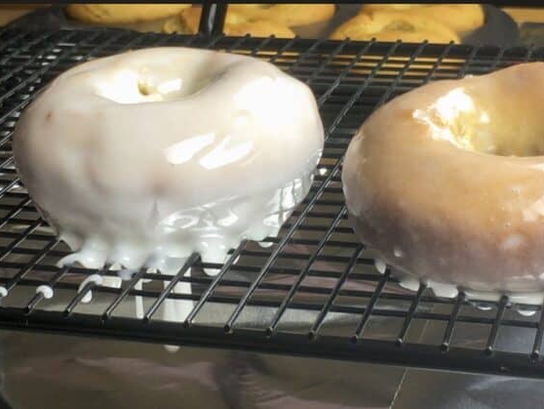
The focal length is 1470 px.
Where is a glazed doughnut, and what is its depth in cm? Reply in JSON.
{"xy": [168, 155], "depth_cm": 39.2}
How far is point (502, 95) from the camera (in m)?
0.42
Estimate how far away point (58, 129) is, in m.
0.41
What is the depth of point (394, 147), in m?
0.39
